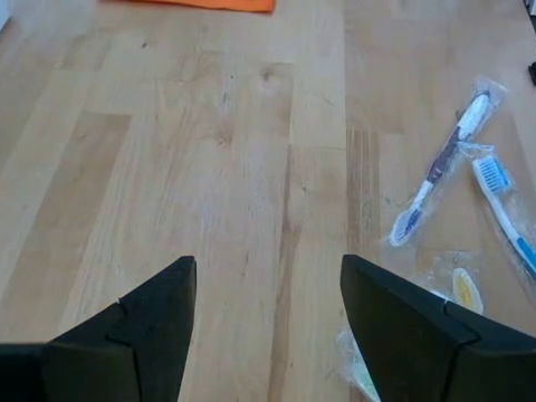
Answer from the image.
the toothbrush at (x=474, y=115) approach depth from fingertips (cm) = 21.0
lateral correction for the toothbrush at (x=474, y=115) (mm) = 190 right
